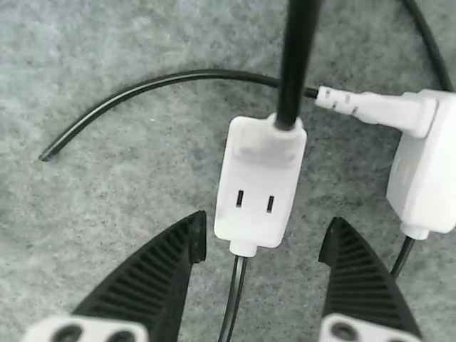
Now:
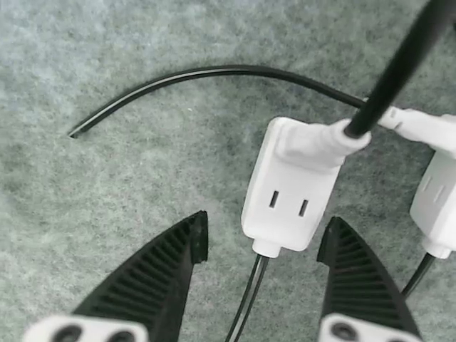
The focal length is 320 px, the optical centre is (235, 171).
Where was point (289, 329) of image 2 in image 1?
[282, 326]
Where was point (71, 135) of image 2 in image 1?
[42, 159]
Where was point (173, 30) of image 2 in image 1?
[124, 46]
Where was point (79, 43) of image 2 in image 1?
[38, 70]
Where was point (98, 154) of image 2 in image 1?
[71, 174]
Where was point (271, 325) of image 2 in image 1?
[263, 323]
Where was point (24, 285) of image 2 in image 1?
[20, 307]
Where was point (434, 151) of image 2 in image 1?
[400, 131]
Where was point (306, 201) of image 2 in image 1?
[271, 197]
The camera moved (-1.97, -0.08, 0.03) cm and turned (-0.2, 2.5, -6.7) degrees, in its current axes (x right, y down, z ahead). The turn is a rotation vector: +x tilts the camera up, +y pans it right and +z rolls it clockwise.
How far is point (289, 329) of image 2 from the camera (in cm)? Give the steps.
Same point in image 1: (282, 326)
Lens distortion: small
With the camera's turn undone = (282, 326) rotated by (0.2, -2.5, 6.7) degrees = (250, 328)
Disparity in x = 250 - 289 = -39 px
Pixels from centre = 250 - 235 = 15 px
Depth = (focal length * move right - pixels from centre * move ahead) / disparity = (320 * (-1.97) - 15 * 0.03) / (-39) = (-630.4 - 0.45) / (-39) = -630.85 / (-39) = 16.2 cm
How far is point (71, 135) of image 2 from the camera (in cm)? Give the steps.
Same point in image 1: (42, 159)
Lens distortion: small
With the camera's turn undone = (42, 159) rotated by (0.2, -2.5, 6.7) degrees = (25, 134)
Disparity in x = 25 - 71 = -46 px
Pixels from centre = 25 - 235 = -210 px
Depth = (focal length * move right - pixels from centre * move ahead) / disparity = (320 * (-1.97) - (-210) * 0.03) / (-46) = (-630.4 - (-6.3)) / (-46) = -624.1 / (-46) = 13.6 cm
